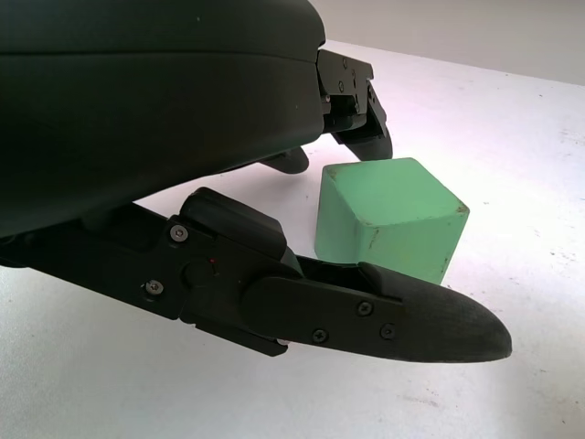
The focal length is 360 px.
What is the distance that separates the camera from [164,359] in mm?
145

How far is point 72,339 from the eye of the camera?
0.152 m

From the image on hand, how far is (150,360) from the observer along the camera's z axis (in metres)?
0.145

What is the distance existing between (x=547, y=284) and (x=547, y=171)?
0.464 feet

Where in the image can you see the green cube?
[390, 217]

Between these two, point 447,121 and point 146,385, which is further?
point 447,121

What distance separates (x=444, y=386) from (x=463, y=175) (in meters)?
0.190

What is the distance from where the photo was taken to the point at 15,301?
16.7 cm

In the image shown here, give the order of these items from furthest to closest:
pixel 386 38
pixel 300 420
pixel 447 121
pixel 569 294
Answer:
pixel 386 38 → pixel 447 121 → pixel 569 294 → pixel 300 420

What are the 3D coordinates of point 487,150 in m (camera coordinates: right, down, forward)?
(0.175, -0.059, 0.319)

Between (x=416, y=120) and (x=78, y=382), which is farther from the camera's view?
(x=416, y=120)

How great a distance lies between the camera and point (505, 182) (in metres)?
0.282

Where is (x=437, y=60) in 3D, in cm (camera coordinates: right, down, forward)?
(20.9, -22.4, 51.3)

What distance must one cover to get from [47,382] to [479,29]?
0.560 m

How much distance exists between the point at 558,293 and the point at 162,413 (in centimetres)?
20.6

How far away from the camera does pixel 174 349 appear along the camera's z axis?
149 mm

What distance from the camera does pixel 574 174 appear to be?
0.294 meters

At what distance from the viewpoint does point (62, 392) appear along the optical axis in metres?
0.134
